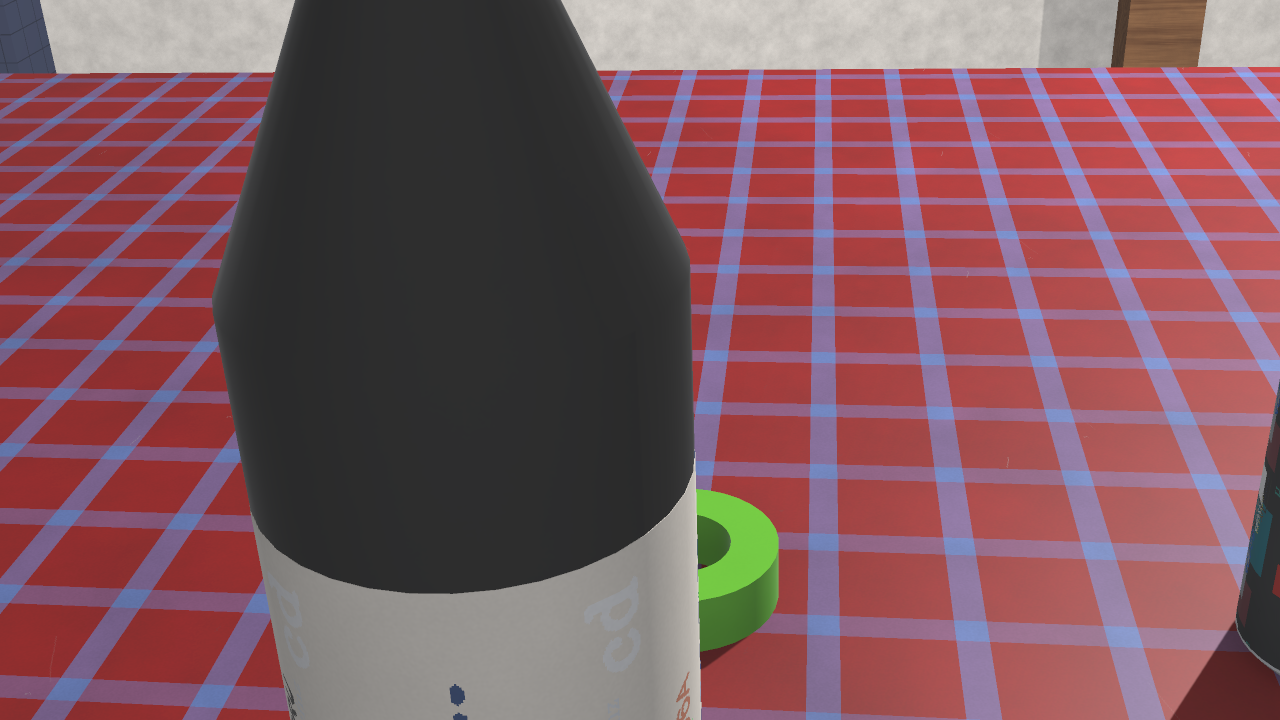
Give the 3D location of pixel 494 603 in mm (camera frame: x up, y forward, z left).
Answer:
(-37, 218, 22)

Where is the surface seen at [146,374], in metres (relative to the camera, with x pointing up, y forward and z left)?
(-0.006, 0.613, 0.208)

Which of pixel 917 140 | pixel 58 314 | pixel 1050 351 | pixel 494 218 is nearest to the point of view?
pixel 494 218

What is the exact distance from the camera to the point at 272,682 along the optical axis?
43.2 cm

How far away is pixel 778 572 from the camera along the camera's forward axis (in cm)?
45.4

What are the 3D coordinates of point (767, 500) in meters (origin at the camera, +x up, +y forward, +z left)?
(-0.049, 0.509, -0.045)

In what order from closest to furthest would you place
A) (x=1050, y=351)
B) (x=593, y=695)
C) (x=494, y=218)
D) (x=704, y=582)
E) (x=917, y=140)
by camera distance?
(x=494, y=218), (x=593, y=695), (x=704, y=582), (x=1050, y=351), (x=917, y=140)

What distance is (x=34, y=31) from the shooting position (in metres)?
2.264

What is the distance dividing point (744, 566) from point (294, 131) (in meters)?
0.269

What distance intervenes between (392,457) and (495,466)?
0.048 feet

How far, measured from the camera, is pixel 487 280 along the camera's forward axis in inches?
7.87

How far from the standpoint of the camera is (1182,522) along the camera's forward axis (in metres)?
0.487

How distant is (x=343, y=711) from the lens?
234 mm

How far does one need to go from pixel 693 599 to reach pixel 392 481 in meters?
0.068

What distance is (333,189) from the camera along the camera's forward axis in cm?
20.0

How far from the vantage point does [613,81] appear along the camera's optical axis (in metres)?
0.966

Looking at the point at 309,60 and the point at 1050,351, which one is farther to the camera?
the point at 1050,351

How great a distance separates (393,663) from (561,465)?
0.142 feet

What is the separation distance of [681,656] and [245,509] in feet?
1.000

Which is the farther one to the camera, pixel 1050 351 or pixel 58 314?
pixel 58 314

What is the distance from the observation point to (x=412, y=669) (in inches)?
8.81

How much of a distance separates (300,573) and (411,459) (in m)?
0.034
